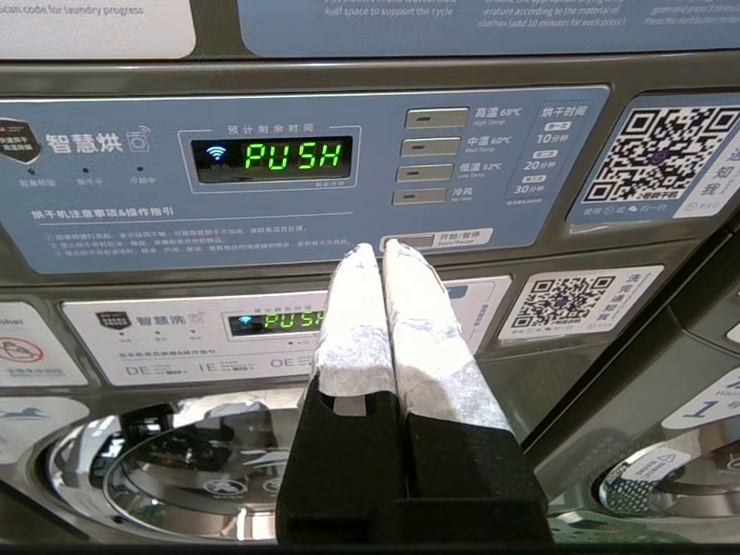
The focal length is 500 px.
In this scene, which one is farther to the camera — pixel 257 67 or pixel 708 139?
pixel 708 139

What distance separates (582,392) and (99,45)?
60.5 centimetres

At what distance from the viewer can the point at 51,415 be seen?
398mm

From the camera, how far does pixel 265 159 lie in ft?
0.72

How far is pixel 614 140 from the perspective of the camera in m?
0.25

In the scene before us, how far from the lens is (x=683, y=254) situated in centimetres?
35.8

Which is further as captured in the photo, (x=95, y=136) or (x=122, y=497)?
(x=122, y=497)

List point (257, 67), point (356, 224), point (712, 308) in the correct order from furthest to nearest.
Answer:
point (712, 308), point (356, 224), point (257, 67)

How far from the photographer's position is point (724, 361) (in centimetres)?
46.7

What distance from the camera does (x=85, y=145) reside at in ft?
0.66

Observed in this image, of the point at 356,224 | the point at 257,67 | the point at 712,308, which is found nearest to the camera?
the point at 257,67

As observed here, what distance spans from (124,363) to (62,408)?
0.333ft

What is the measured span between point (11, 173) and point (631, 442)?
0.66 metres

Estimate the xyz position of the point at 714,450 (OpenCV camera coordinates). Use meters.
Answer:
(0.428, 0.216, 0.653)

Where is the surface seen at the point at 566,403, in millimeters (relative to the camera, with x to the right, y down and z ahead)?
(246, 158, 647)

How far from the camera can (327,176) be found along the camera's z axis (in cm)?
23.4

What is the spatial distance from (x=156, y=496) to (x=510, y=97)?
2.096 ft

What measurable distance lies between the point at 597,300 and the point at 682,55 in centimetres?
20.3

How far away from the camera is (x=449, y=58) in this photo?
0.655 ft

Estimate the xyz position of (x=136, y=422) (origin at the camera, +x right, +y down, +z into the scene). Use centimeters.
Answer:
(-20.9, 12.9, 43.7)

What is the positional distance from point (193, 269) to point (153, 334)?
0.07m

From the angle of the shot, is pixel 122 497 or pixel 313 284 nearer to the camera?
pixel 313 284

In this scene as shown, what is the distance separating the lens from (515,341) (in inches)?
16.32
